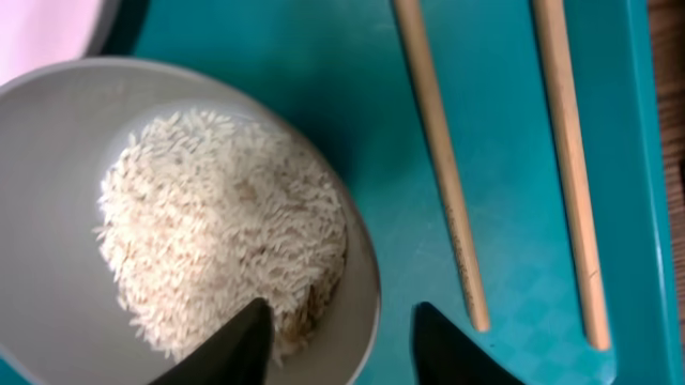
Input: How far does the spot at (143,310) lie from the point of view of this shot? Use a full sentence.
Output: Seen from the camera, the spot at (143,310) lies at a depth of 13.5 centimetres.
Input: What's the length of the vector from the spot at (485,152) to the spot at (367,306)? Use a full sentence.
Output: The actual distance between the spot at (485,152) and the spot at (367,306) is close to 6.7 centimetres.
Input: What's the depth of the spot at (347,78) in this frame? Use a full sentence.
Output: The distance from the camera to the spot at (347,78) is 11.7 centimetres.
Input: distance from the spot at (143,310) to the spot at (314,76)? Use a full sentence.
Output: The segment joining the spot at (143,310) and the spot at (314,76) has a length of 11.1 centimetres.
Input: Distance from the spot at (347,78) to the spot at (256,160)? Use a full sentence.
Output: The spot at (256,160) and the spot at (347,78) sit about 4.2 centimetres from each other.
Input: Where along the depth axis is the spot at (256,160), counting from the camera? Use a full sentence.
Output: The z-distance from the camera to the spot at (256,160) is 12.0 centimetres.
